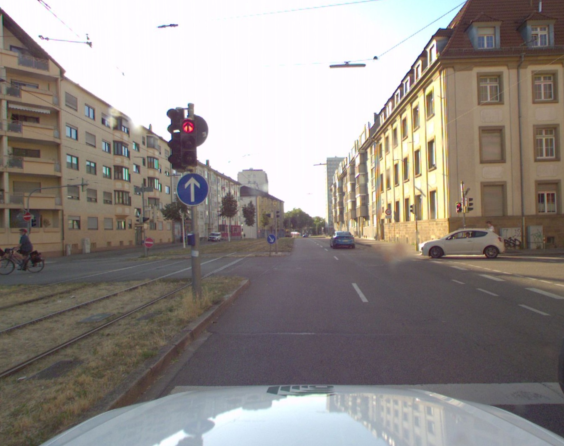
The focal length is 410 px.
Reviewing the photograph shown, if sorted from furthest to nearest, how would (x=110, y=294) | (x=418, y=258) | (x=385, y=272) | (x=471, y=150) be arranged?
(x=471, y=150), (x=418, y=258), (x=385, y=272), (x=110, y=294)

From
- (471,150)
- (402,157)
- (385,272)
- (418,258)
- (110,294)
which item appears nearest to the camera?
(110,294)

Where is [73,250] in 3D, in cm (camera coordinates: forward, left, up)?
(3793, 1893, -250)

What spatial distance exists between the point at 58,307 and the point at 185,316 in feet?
12.2

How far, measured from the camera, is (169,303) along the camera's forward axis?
26.9 feet

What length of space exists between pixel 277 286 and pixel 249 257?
1222 centimetres

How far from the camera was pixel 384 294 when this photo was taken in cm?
952

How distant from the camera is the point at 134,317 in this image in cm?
709

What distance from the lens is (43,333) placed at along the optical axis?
20.7 ft

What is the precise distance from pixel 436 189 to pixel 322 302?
69.2 feet

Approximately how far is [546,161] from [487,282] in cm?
1781

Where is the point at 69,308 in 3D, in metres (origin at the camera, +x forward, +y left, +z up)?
(8.27, 4.21, -1.69)

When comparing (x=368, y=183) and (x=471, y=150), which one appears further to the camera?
(x=368, y=183)

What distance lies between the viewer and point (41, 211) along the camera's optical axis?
35458 mm

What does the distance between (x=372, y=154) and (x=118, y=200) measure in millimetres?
29937

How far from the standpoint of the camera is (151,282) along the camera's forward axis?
12289 mm

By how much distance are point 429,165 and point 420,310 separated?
897 inches

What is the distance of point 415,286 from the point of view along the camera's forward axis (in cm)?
1055

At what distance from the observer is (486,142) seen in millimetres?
24819

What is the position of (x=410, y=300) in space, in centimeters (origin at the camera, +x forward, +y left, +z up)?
(853, -276, -163)

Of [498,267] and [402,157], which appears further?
[402,157]

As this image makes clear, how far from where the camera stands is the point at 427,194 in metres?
28.6
